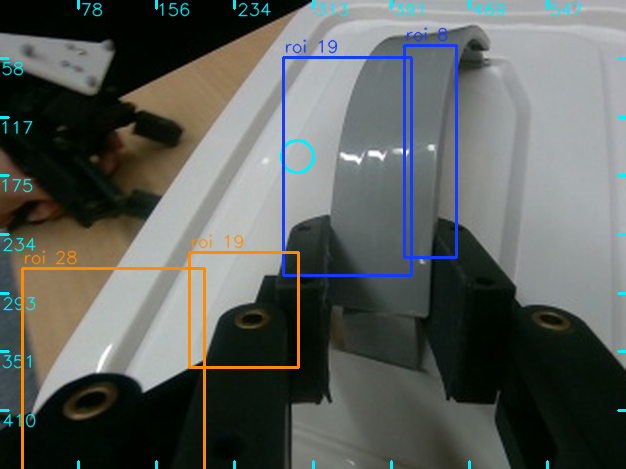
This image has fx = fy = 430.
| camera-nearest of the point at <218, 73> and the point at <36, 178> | the point at <36, 178> |
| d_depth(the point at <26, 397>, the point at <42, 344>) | 28.0 in |
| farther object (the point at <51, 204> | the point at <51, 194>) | the point at <51, 204> |
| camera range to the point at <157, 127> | 15.1 in |
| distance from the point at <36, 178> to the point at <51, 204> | 2.4 in |
